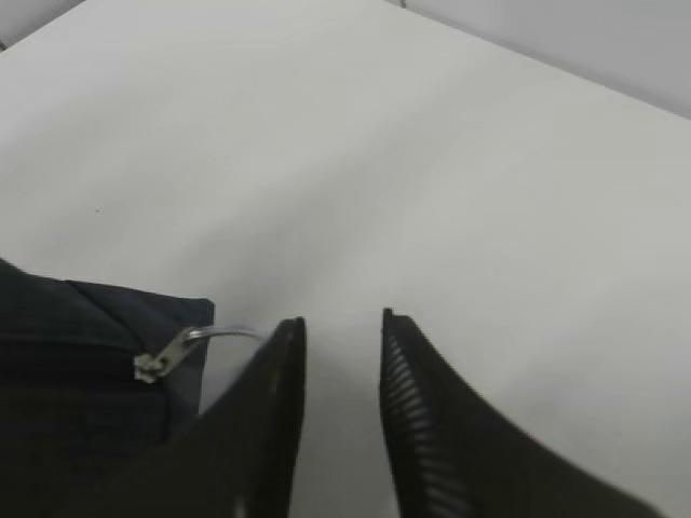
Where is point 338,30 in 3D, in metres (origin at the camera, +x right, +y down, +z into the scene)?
(-0.008, -0.182, 0.465)

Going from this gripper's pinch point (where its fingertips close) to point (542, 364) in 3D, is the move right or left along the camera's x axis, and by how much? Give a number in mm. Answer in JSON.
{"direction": "right", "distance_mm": 88}

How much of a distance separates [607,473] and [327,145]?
0.847 feet

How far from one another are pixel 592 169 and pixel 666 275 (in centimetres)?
7.6

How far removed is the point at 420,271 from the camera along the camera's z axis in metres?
0.288

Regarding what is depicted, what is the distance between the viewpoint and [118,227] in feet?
1.244

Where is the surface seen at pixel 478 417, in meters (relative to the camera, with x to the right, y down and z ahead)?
(0.019, 0.026, 0.078)

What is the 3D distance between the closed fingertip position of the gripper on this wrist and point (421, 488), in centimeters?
4.6

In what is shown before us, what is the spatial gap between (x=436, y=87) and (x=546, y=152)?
0.103m

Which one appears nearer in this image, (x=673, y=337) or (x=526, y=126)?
(x=673, y=337)

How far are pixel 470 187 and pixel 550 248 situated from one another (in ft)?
0.207

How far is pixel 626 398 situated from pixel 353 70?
0.306m

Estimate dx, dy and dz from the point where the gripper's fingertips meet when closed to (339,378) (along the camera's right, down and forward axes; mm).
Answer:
(-3, 42, 138)

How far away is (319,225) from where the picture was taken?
13.00 inches

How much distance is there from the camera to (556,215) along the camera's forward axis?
0.286m

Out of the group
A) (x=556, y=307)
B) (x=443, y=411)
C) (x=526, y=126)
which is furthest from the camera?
(x=526, y=126)

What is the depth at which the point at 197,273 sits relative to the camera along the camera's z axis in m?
0.332

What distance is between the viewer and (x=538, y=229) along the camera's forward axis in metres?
0.284

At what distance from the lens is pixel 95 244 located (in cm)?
37.4

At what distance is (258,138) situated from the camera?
0.401m

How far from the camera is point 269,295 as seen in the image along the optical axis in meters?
0.305

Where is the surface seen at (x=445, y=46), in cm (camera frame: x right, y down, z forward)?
(7.5, -14.8, 40.8)

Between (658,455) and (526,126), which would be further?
(526,126)

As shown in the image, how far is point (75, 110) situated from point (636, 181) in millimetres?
474

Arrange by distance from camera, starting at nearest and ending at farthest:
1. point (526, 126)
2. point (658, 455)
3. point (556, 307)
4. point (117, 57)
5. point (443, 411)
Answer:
1. point (443, 411)
2. point (658, 455)
3. point (556, 307)
4. point (526, 126)
5. point (117, 57)

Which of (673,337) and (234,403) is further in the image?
(673,337)

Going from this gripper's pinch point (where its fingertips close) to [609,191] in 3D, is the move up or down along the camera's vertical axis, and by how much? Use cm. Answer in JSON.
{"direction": "up", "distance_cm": 5.1}
